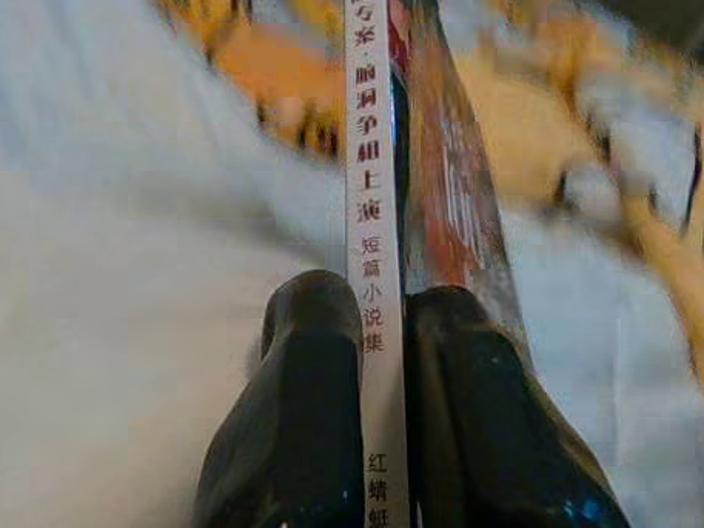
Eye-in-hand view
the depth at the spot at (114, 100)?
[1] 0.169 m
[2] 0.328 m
[2] 0.328 m
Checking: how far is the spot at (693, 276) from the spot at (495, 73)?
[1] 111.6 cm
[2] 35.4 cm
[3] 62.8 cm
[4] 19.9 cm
[4] 19.9 cm
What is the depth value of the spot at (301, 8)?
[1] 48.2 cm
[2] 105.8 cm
[1] 48.2 cm
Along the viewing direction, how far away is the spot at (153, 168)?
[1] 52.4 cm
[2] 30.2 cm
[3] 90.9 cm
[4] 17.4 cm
[2] 30.2 cm
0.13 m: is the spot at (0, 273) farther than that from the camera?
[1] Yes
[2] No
[1] Yes
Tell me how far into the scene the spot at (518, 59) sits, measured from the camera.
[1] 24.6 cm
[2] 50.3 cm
[2] 50.3 cm
